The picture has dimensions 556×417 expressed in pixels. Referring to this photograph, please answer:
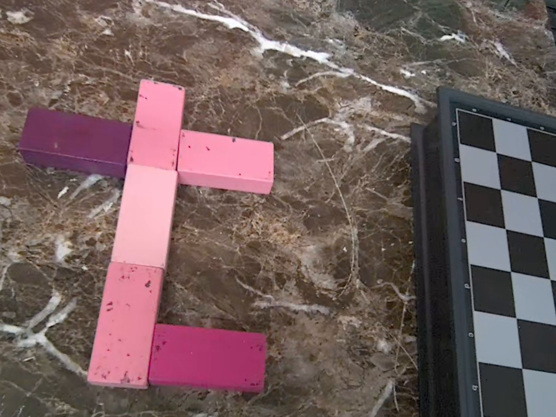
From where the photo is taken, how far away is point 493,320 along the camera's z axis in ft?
0.78

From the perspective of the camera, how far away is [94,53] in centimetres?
30.1

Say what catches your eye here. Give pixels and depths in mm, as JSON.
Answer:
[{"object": "checkered board", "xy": [546, 296], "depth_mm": 253}]

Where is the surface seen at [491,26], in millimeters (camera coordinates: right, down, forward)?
(197, -153, 424)

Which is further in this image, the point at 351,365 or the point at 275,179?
the point at 275,179

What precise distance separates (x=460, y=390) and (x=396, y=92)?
0.737 ft

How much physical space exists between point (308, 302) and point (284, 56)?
18.5cm

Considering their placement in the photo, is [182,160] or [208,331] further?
[182,160]

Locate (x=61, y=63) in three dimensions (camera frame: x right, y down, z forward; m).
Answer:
(-0.144, -0.087, 0.291)

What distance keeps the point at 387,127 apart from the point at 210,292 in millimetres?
186

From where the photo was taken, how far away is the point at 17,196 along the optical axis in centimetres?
24.2

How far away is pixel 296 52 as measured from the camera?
0.35 metres

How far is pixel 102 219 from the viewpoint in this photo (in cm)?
24.8

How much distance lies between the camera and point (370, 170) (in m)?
0.31

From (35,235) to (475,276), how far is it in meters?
0.26

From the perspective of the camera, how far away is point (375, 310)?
26.3 centimetres

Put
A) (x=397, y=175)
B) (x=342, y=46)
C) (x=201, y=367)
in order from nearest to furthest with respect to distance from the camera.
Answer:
(x=201, y=367) → (x=397, y=175) → (x=342, y=46)

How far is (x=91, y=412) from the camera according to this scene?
0.20 metres
